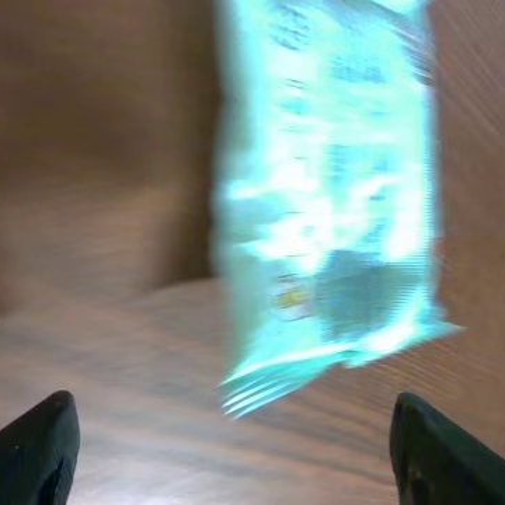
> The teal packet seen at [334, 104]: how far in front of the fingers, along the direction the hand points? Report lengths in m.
about 0.081 m
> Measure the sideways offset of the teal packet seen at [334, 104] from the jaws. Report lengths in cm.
right 3.4 cm
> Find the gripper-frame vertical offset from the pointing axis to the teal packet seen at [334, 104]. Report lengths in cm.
up 5.3 cm
